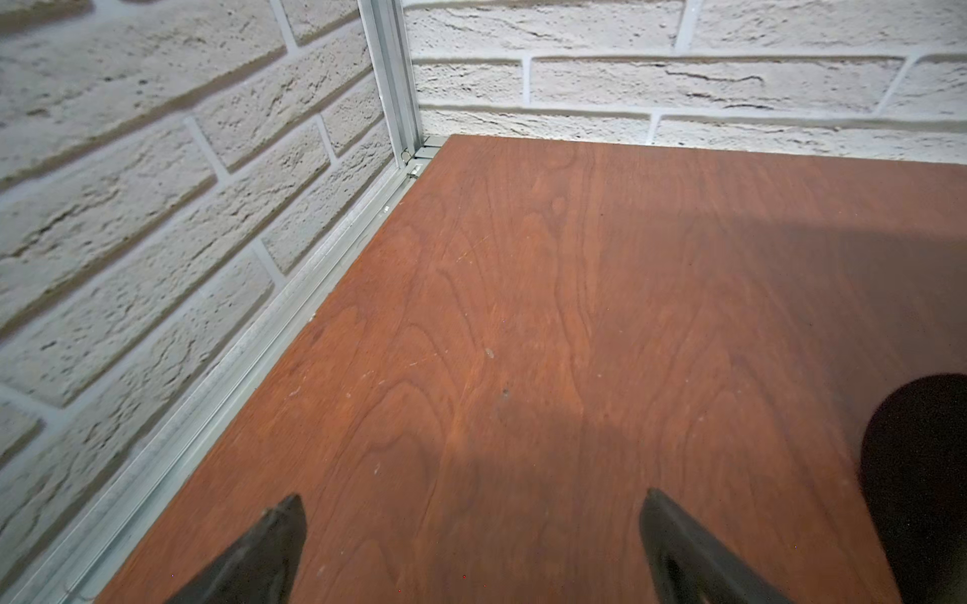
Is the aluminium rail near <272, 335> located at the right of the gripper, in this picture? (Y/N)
N

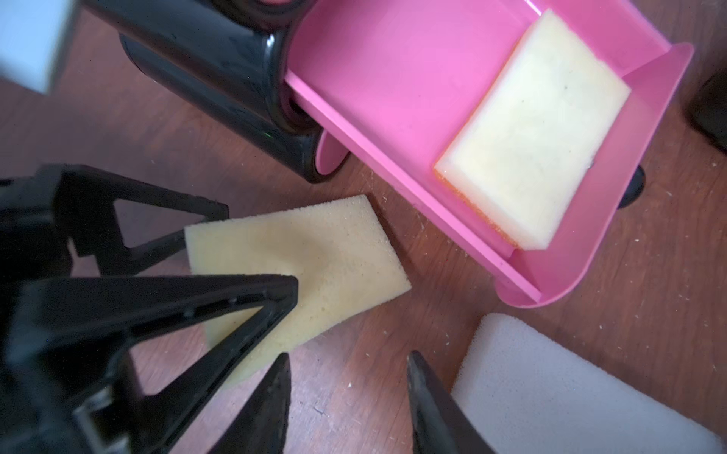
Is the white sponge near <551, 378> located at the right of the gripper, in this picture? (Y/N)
Y

